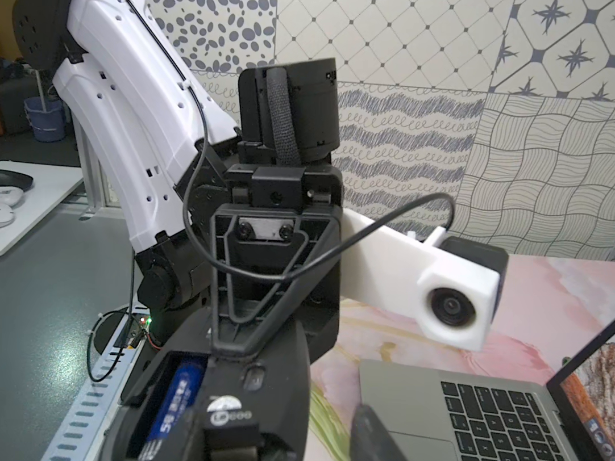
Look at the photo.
So how far away from us is the laptop seen at (502, 440) in this picture? In mm, please. Digits only.
390
Is the laptop seen at (502, 440) rightward of where the gripper currently is? Write 1 for yes and 0 for no.
1
How far to go forward till I'm level with the wireless mouse receiver seen at (232, 425)? In mm, please. Digits only.
5
For the next grasp on the wireless mouse receiver seen at (232, 425), shift left or shift right?
left
Would the gripper still be short of the upturned black mouse seen at (279, 368) after advancing 40 millimetres in the direction it points? Write 1 for yes and 0 for no.
0
